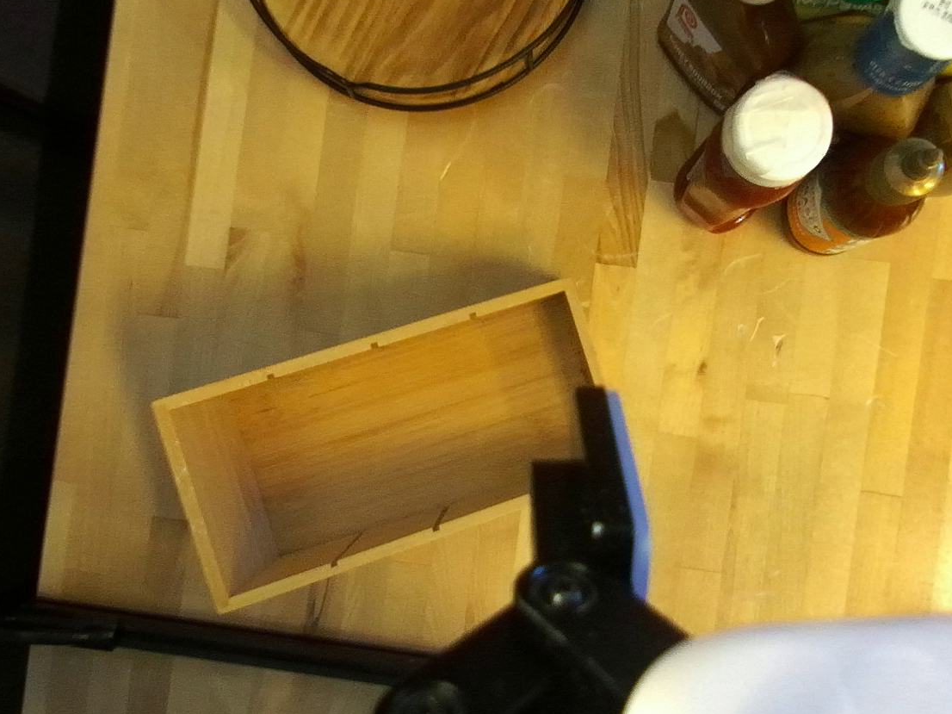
With respect to the white cap at pixel (778,119), the slanted wooden box at pixel (348,451) is positioned to the left in the frame.
In image terms, the vertical direction the white cap at pixel (778,119) must move to reach the slanted wooden box at pixel (348,451) is down.
